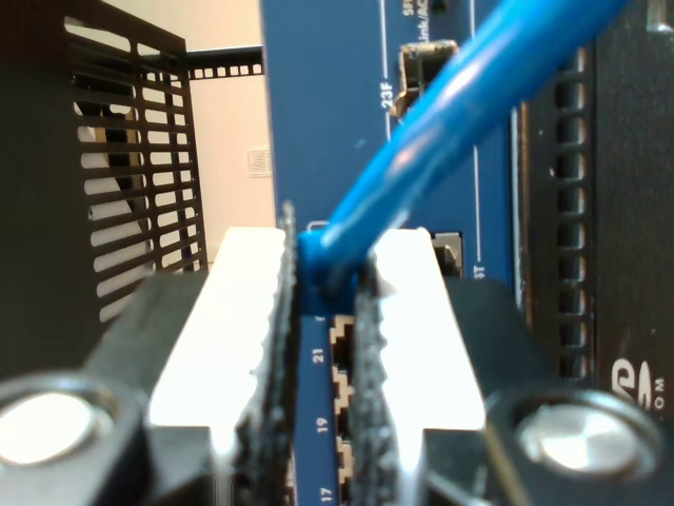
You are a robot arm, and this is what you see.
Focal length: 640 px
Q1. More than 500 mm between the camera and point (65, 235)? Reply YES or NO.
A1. NO

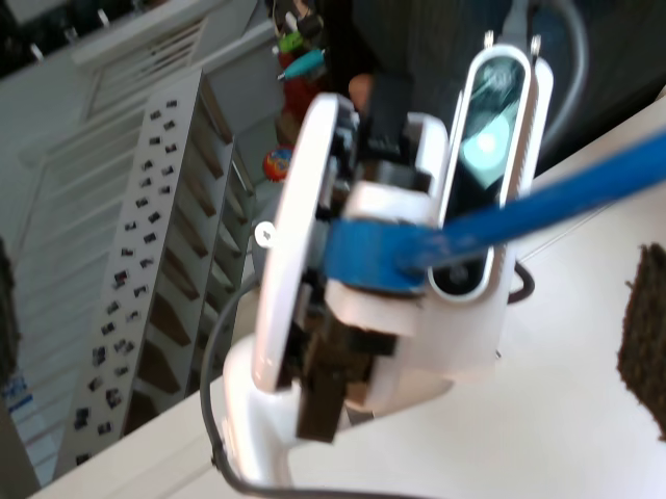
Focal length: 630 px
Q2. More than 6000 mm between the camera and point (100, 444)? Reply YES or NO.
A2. NO

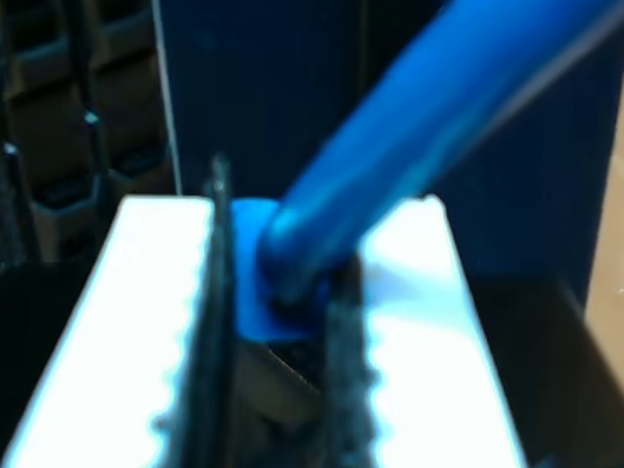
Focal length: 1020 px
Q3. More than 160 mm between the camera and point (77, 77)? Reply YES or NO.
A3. YES

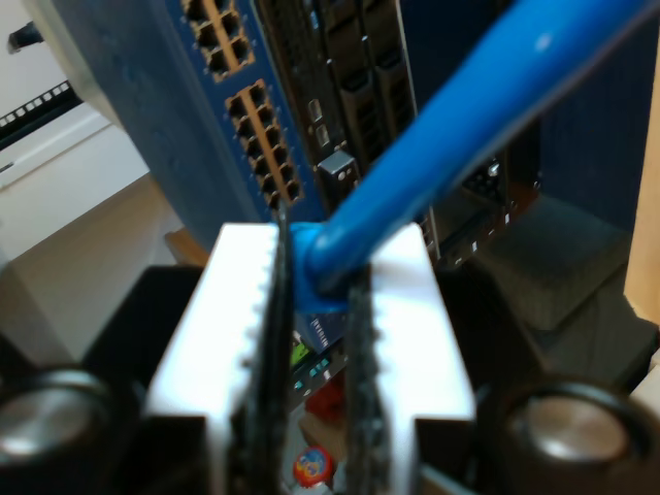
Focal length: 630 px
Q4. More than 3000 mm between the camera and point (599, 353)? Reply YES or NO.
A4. NO

